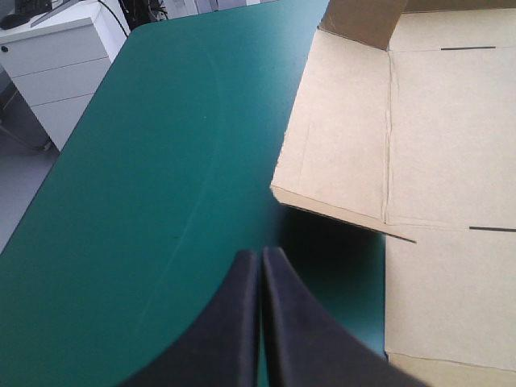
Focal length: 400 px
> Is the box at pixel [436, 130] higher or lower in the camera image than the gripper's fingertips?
Higher.
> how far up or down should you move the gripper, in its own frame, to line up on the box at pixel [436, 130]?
Down: 0.9 in.
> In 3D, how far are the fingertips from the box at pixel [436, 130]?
12.5 in.
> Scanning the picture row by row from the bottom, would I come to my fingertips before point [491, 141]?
Yes.
